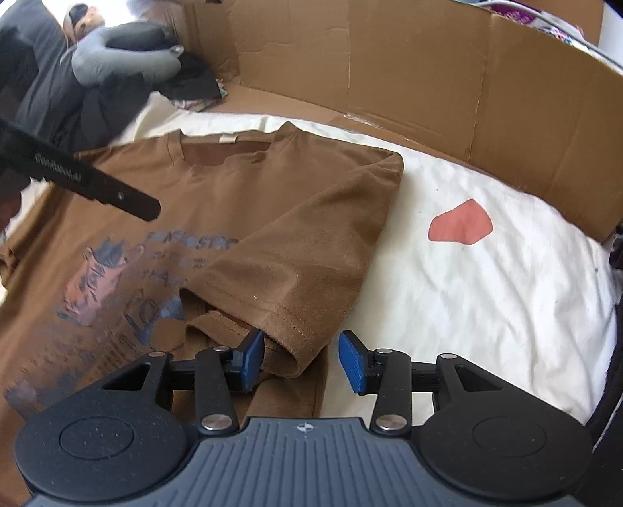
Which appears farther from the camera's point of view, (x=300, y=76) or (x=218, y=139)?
(x=300, y=76)

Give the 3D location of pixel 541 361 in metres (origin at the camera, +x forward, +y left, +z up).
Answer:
(0.178, -0.190, -0.086)

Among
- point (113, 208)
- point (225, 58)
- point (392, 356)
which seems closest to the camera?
point (392, 356)

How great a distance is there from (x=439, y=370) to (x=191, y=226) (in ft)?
0.909

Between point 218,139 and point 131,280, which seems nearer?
point 131,280

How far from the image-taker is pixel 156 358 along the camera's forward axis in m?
0.079

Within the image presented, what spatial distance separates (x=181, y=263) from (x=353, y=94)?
35.6 centimetres

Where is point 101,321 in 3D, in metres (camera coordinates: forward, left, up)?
(0.231, 0.205, -0.064)

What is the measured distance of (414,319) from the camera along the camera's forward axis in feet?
0.725

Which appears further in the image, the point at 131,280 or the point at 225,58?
the point at 225,58

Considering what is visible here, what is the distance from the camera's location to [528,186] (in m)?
0.299

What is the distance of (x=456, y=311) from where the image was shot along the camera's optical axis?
8.66 inches

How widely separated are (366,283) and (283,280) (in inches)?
3.37

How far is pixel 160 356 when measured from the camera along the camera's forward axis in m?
0.080

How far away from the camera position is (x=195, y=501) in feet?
0.108

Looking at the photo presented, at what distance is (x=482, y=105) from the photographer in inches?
10.96

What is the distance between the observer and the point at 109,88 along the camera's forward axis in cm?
39.5

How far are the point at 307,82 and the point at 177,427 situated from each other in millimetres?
538

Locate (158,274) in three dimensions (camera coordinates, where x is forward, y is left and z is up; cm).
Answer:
(26.0, 14.7, -1.9)

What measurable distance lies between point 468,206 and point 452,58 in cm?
18.1

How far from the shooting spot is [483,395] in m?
0.061

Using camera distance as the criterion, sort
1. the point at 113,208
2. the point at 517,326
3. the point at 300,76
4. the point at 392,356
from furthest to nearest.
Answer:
the point at 300,76 → the point at 113,208 → the point at 517,326 → the point at 392,356

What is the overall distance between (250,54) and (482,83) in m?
0.458
